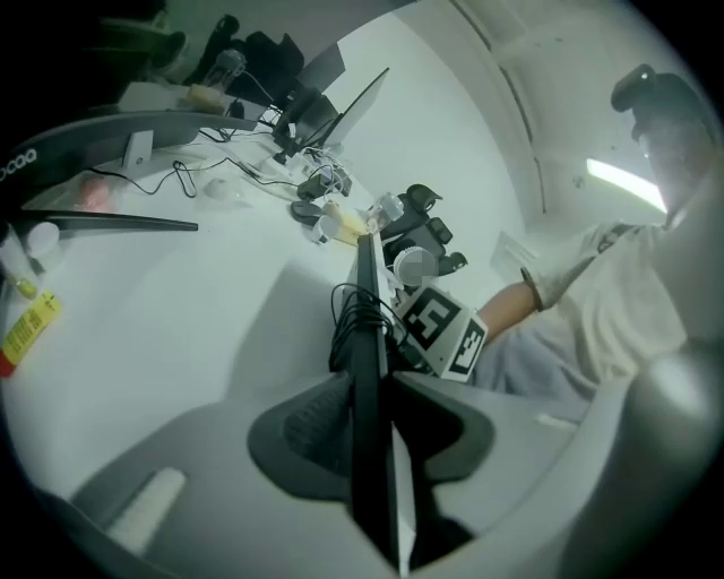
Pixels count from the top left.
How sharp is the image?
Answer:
Somewhat soft, with fisheye distortion
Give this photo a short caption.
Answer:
Fisheye view of a cluttered white desk
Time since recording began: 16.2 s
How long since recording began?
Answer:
16.2 s
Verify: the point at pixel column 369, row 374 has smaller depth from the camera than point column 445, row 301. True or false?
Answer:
true
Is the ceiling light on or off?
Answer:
The ceiling light is on.
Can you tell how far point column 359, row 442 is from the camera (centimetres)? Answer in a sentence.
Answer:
The range from the camera to point column 359, row 442 is 7 centimetres.
